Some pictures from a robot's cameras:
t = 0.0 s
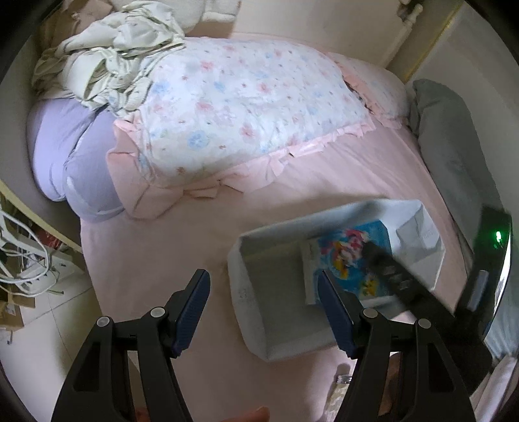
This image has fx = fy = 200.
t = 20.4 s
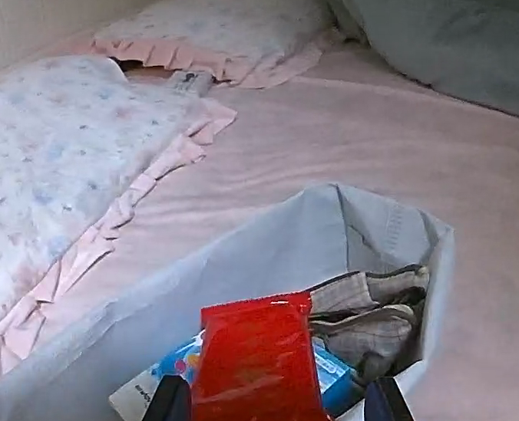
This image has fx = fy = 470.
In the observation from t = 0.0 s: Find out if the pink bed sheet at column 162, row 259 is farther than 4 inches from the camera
Yes.
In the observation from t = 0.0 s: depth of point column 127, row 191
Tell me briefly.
Depth: 7.5 inches.
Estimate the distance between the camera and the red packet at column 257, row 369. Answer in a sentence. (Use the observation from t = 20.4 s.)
The depth is 8.3 inches.
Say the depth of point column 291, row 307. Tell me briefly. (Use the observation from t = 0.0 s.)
Roughly 9.1 inches from the viewpoint.
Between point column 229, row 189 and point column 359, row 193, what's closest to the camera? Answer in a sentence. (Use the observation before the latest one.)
Pretty sure it's point column 229, row 189.
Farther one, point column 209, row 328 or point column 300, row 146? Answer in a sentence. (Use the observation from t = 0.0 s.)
It would be point column 300, row 146.
